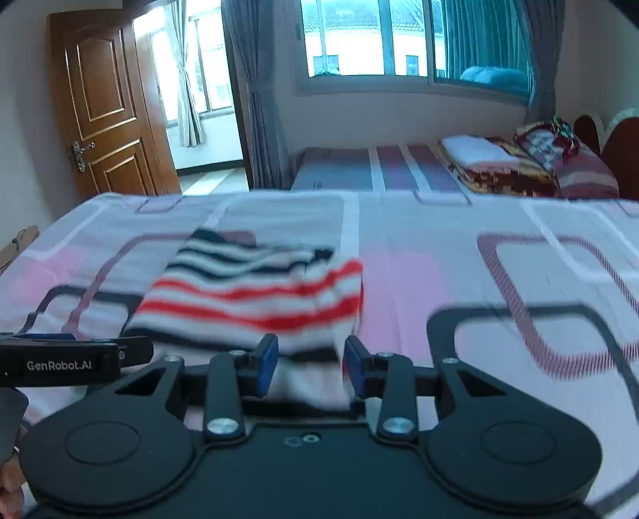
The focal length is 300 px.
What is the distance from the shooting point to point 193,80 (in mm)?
2815

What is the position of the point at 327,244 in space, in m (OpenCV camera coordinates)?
(0.015, -0.040, 0.394)

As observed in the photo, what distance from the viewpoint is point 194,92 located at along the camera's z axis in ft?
9.557

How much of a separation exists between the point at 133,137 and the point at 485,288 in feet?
7.184

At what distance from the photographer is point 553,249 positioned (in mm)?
347

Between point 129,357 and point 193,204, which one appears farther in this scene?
point 193,204

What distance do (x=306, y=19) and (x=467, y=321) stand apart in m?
2.054

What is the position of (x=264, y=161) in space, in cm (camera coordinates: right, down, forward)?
(-32.3, -70.9, 174.8)

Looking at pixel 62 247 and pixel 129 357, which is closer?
pixel 129 357

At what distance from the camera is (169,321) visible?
0.810 ft

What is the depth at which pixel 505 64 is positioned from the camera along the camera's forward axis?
1.960 metres

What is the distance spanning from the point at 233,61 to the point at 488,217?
1765 millimetres

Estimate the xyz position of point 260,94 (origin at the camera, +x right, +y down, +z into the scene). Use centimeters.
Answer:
(-32.8, -107.0, 152.5)

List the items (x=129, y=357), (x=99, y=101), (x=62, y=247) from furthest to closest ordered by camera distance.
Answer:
(x=99, y=101)
(x=62, y=247)
(x=129, y=357)

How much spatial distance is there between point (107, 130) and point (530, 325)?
2.136 metres

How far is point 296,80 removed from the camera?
1.563 meters

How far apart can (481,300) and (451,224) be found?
16.8cm

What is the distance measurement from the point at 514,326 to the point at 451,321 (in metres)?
0.070

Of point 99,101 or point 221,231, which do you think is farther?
point 99,101

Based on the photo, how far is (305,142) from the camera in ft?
5.806

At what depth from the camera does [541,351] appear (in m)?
0.218

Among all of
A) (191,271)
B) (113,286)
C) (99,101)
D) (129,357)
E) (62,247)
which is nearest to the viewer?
(129,357)

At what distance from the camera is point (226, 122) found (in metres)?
3.022
